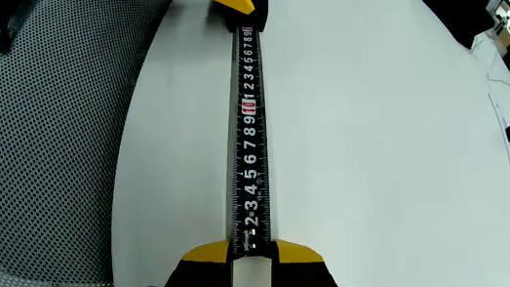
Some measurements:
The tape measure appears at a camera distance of 121 millimetres.
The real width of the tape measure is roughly 21 millimetres.
